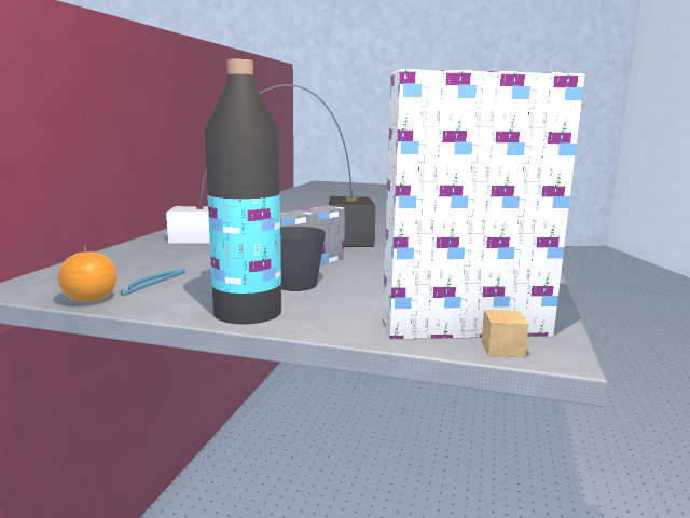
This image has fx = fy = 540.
From the lens, the bottle @ <244, 202> is about 0.63 meters away.
From the lens, the spot at pixel <443, 275> is about 0.62 meters away.
From the lens, the spot at pixel <493, 324> is about 0.58 meters away.
From the lens, the box @ <477, 199> is about 0.60 meters away.
